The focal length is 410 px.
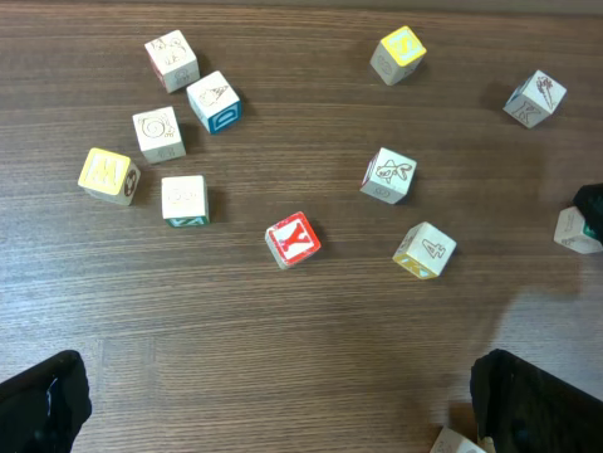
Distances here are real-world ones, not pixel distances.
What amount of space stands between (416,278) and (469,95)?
6.99 inches

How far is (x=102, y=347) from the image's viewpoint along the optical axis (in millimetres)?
287

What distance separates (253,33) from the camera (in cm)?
36.0

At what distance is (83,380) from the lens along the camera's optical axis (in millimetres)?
93

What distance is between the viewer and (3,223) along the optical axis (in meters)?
0.297

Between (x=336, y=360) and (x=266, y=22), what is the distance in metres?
0.295

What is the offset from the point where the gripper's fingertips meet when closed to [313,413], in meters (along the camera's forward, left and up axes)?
(0.200, -0.013, -0.101)

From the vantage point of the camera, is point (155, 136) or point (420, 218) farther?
point (420, 218)

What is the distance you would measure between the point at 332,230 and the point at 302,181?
0.047m

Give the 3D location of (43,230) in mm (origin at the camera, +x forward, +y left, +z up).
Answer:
(299, 195, -3)

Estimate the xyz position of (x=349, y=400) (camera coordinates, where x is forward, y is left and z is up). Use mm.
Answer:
(300, -35, -128)

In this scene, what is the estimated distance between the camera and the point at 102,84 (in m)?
0.331

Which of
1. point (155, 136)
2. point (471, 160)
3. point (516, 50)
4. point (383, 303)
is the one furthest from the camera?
point (516, 50)

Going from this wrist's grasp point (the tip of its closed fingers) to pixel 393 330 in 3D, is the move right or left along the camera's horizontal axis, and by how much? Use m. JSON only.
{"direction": "right", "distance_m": 0.075}

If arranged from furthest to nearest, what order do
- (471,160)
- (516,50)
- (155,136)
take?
(516,50)
(471,160)
(155,136)

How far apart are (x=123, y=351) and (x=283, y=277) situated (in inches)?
5.02

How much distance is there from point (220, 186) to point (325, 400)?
18.1 centimetres

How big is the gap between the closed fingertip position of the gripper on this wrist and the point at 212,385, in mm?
220

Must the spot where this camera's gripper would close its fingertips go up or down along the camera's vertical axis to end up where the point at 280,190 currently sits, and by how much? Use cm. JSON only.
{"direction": "up", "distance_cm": 6.3}

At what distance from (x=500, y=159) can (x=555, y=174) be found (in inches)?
2.06

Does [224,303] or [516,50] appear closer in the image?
[224,303]

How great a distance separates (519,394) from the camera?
84 millimetres

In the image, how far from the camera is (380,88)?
363 millimetres

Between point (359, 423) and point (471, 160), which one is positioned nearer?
point (359, 423)

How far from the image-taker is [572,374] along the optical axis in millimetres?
326

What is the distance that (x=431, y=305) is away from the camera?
0.324 meters

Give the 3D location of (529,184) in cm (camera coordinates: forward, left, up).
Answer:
(36.0, -19.9, 3.7)
